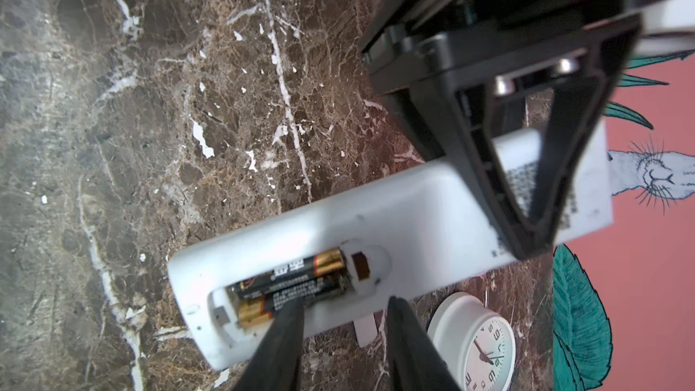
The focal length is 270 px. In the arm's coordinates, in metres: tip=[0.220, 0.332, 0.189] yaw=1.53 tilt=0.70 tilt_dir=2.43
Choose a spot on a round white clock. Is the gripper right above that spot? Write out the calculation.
Round white clock: pixel (471, 336)
Where the gripper would land: (324, 299)
Offset right in the picture ≈ 0.233 m
Offset up in the picture ≈ -0.124 m
Picture right, in the arm's axes = (cos(yaw), sin(yaw)) = (cos(1.53), sin(1.53)) = (0.041, 0.999)
Picture up, in the arm's axes = (-sin(yaw), cos(yaw)) = (-0.999, 0.041)
Move = offset right × picture right + offset up × picture up = 0.233 × (0.041, 0.999) + (-0.124) × (-0.999, 0.041) = (0.133, 0.228) m
Target = tip + move = (0.220, 0.332) + (0.133, 0.228) = (0.353, 0.560) m
Length of the move = √(0.133² + 0.228²) = 0.264 m
Lined up (within 0.02 m)? 0.264 ≥ 0.02, so no
